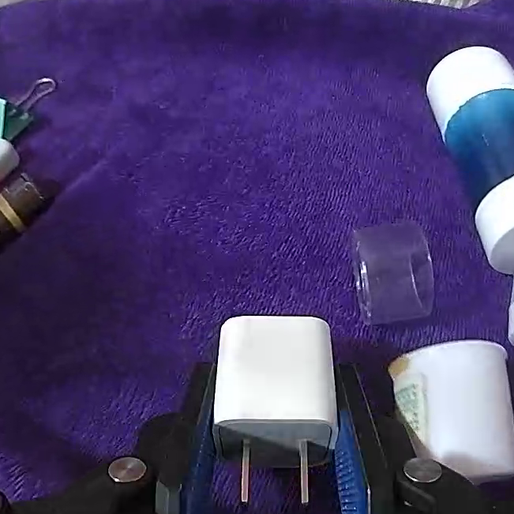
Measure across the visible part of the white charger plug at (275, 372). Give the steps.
Real size ≈ 3.5 cm
Opposite edges: (275, 316), (275, 467)
Size in the image = 467 - 316 = 151 px
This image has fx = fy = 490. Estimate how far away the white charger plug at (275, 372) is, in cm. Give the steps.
Distance from the camera = focal length * real size / size in the image = 490 * 3.5 / 151 = 11.4 cm
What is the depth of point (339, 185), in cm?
16.6
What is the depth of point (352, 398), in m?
0.100
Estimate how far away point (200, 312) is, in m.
0.146
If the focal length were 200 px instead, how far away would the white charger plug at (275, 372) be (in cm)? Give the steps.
Distance from the camera = focal length * real size / size in the image = 200 * 3.5 / 151 = 4.6 cm
